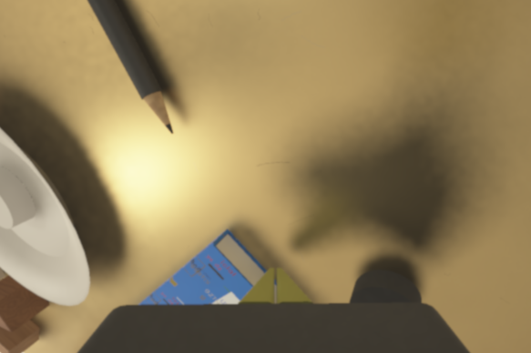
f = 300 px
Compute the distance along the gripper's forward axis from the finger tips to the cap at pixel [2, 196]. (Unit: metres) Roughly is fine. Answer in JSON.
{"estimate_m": 0.09}

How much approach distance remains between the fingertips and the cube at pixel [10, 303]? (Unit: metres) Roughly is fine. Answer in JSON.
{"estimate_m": 0.15}

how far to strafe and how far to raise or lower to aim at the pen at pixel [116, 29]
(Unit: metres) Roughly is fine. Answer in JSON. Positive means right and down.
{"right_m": -0.07, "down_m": -0.12}

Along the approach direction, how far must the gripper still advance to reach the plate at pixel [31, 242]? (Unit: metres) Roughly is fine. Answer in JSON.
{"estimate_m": 0.13}

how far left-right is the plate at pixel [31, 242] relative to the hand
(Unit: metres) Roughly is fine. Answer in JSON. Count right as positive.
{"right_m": -0.24}

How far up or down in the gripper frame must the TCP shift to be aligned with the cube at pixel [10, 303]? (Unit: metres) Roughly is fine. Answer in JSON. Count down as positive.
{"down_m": 0.12}

